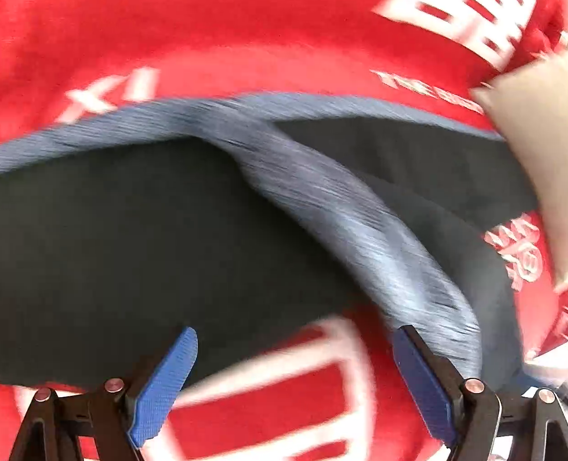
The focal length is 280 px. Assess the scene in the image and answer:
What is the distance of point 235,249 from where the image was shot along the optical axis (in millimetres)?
171

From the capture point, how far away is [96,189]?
15.7 centimetres

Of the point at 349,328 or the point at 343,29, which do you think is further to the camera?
the point at 343,29

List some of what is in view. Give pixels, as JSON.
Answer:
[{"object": "grey-blue ribbed waistband", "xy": [118, 129]}]

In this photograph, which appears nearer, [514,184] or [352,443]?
[352,443]

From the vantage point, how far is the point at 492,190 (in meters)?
0.288

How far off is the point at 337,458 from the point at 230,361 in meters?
0.113

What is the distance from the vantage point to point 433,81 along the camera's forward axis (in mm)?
329

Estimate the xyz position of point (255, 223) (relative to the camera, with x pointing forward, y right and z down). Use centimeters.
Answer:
(18.0, -1.8, -0.5)

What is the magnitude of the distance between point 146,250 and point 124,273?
20 millimetres

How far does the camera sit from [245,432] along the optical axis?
0.473 feet

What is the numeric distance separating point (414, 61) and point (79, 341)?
0.459 m

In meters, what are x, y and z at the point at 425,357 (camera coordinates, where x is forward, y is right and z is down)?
(0.077, 0.047, 0.041)

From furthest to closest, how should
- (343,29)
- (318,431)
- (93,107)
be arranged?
(343,29)
(93,107)
(318,431)

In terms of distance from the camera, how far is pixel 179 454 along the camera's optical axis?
129mm

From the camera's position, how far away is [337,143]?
0.238 meters

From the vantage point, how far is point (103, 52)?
177 millimetres

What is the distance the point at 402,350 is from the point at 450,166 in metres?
0.260
